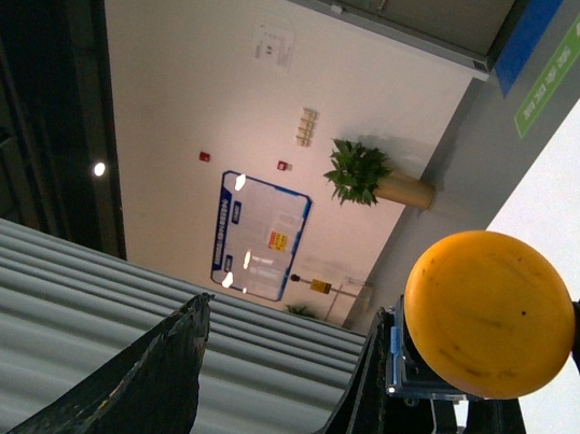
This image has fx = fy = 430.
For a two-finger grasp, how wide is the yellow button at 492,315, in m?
0.036 m.
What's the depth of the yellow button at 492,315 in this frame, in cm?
8.9 cm.
